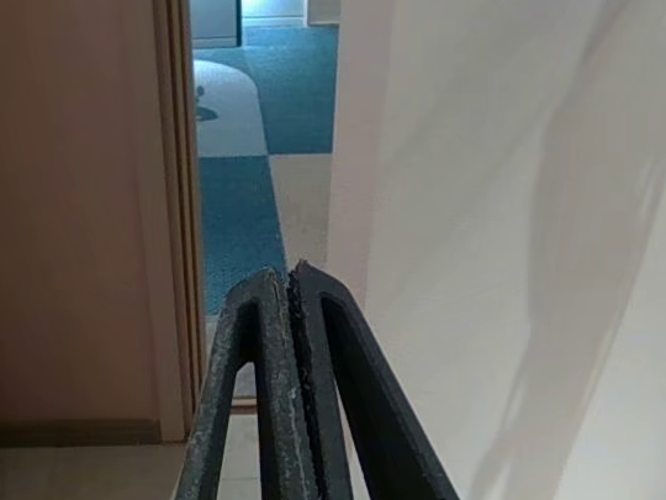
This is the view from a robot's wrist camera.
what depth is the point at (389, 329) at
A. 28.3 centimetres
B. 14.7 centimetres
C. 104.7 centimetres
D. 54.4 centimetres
D.
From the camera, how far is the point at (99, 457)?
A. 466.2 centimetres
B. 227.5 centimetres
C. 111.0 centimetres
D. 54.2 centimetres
C.
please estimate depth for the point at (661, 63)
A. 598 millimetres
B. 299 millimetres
A.
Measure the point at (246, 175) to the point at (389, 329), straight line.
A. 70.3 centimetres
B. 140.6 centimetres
B.
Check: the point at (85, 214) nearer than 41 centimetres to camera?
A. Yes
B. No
B.
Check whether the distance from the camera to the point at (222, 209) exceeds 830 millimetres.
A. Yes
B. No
A.
